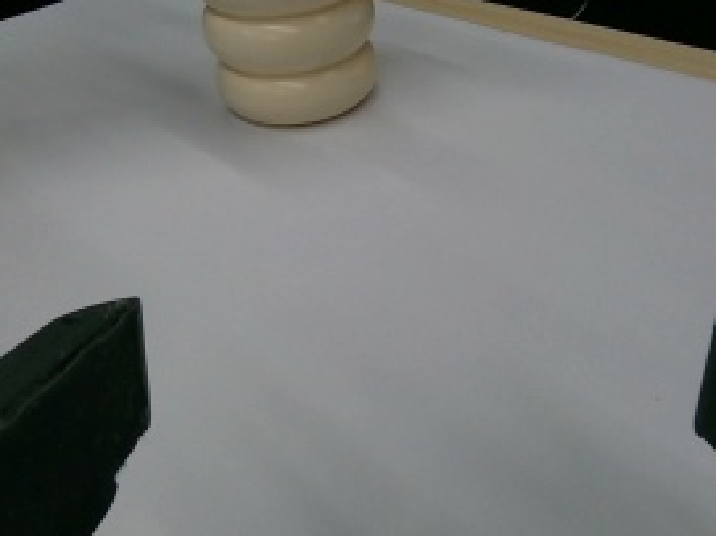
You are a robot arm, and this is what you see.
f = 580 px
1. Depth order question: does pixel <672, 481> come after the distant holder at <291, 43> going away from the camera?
No.
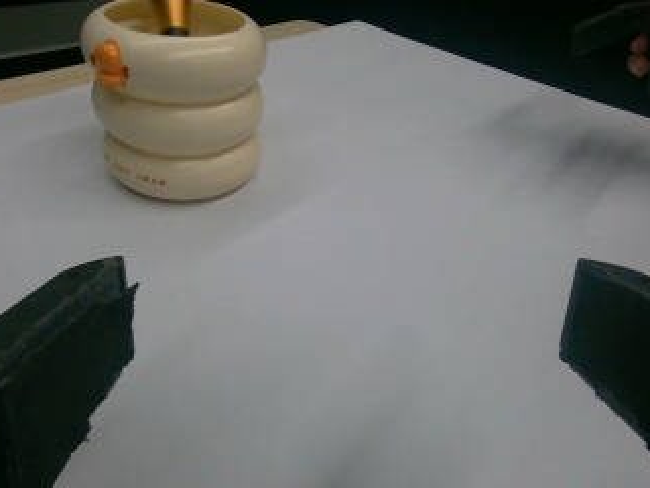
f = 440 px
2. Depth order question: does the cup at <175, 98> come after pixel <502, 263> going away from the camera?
No.
